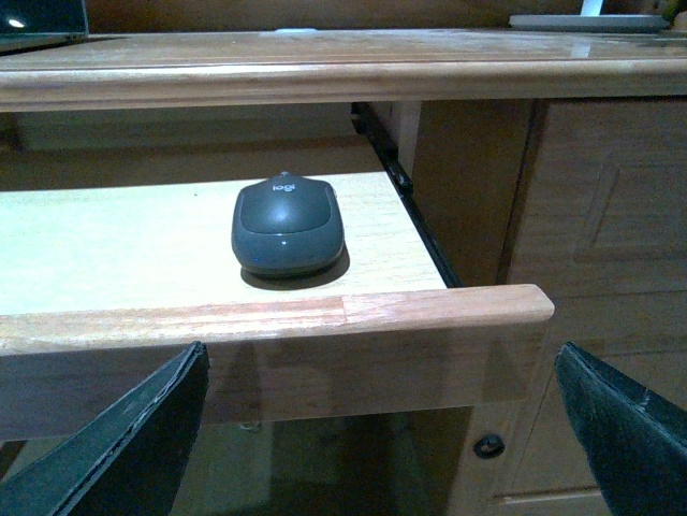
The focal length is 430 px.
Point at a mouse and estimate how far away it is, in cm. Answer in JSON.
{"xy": [287, 226], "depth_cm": 20.9}
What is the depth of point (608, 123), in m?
0.343
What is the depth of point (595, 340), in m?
0.479
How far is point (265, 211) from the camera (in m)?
0.215
